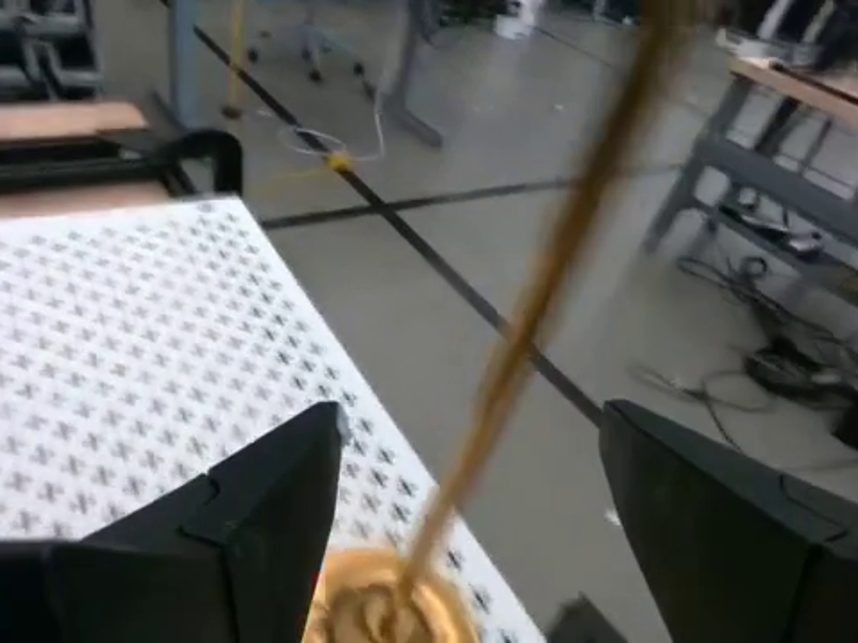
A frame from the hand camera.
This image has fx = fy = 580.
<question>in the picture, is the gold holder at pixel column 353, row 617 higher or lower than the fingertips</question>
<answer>lower</answer>
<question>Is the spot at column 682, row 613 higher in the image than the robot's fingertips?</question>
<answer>no</answer>
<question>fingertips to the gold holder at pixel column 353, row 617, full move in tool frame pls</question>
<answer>left by 2.9 cm, down by 8.4 cm and forward by 3.3 cm</answer>
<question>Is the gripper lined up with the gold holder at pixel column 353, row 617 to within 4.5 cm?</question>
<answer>no</answer>
